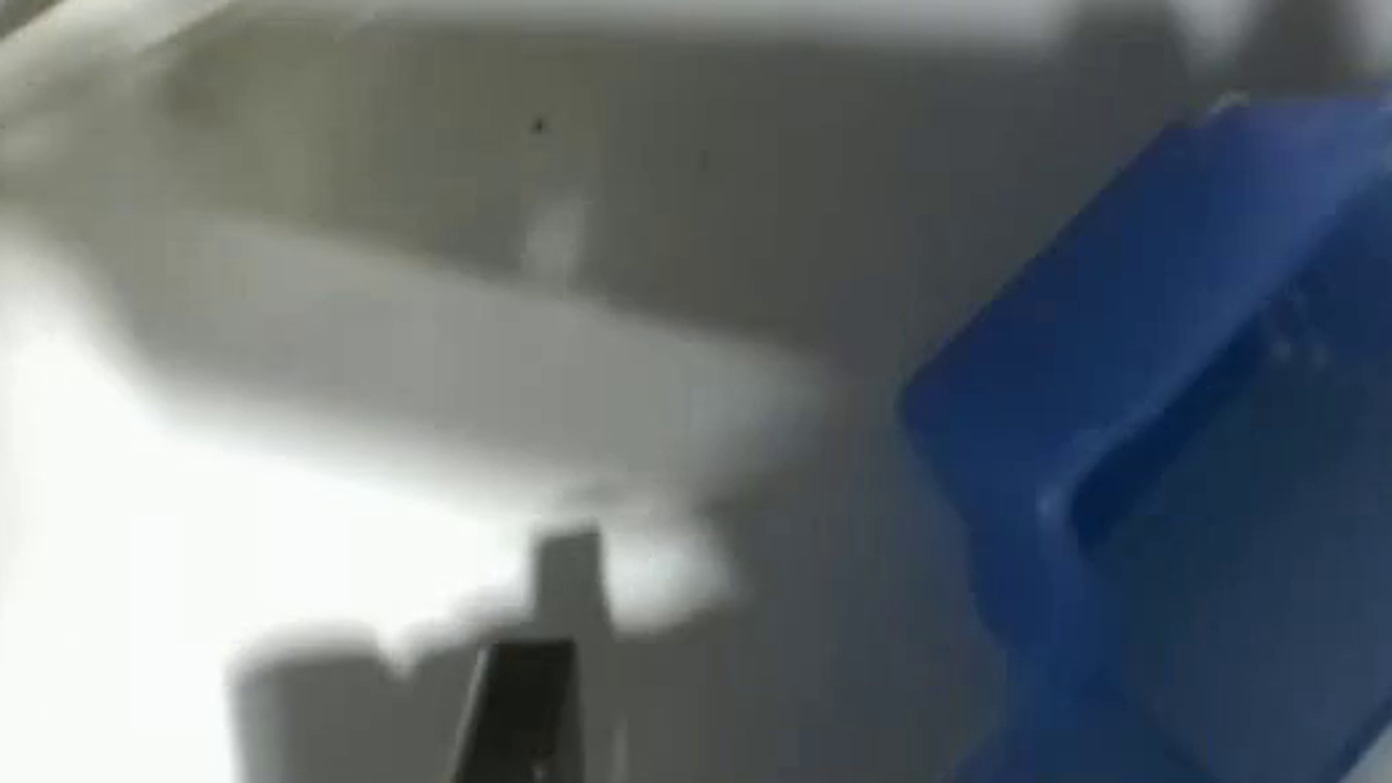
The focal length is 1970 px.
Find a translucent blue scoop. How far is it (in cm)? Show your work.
Position in the image: (1302, 425)
Edges: (958, 333), (1369, 744)
Apparent size = sqrt((1369 - 958)^2 + (744 - 333)^2) = 581 px
Actual size ≈ 6.8 cm
Depth = focal length * actual size / apparent size = 1970 * 6.8 / 581 = 23.1 cm
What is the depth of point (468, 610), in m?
0.209
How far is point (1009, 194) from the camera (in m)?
0.236
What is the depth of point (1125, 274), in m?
0.225
